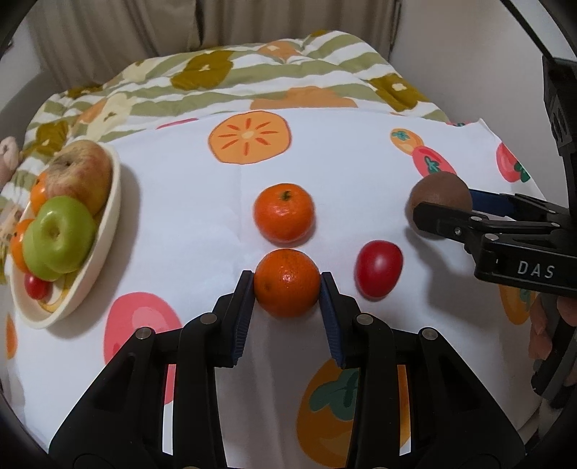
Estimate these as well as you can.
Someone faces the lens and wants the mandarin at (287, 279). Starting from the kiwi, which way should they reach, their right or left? right
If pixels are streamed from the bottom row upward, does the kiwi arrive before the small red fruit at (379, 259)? no
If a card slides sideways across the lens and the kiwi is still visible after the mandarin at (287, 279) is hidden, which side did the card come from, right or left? left
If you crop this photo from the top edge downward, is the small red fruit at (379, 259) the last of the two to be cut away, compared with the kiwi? yes
